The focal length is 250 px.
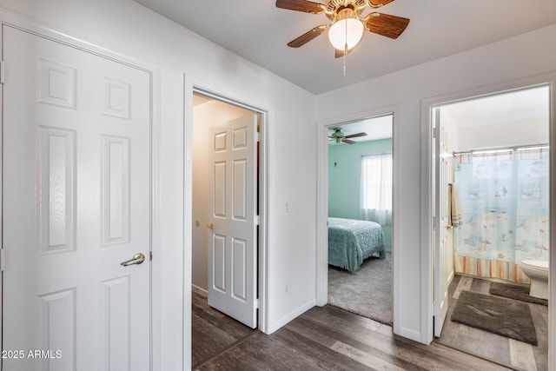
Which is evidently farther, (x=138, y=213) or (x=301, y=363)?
(x=301, y=363)

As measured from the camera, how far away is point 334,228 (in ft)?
14.0

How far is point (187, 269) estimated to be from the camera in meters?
1.77

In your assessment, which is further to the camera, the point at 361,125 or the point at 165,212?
the point at 361,125

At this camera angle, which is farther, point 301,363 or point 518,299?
point 518,299

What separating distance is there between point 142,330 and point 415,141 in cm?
256

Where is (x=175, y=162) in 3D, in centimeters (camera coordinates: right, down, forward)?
(-69, -16, 170)

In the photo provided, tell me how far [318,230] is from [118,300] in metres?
2.08

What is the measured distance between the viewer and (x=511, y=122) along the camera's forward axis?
389 centimetres

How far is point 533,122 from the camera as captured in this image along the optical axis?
12.2ft

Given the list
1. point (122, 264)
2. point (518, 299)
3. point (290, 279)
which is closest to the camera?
point (122, 264)

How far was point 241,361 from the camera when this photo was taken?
2.02 metres

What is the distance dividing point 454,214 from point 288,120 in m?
2.38

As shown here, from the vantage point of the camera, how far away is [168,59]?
1680 millimetres

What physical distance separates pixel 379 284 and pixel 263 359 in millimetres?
2220

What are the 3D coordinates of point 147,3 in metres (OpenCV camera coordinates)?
(-0.79, -1.10, 1.52)

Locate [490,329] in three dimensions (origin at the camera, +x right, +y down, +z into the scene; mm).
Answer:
(2069, 1404, 2461)

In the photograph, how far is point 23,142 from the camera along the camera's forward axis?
1.17 metres

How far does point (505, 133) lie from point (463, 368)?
3655 mm

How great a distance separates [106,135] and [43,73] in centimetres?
37

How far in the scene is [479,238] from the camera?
3881mm

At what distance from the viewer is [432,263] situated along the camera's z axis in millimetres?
2260

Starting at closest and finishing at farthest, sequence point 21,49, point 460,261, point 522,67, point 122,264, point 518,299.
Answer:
point 21,49, point 122,264, point 522,67, point 518,299, point 460,261
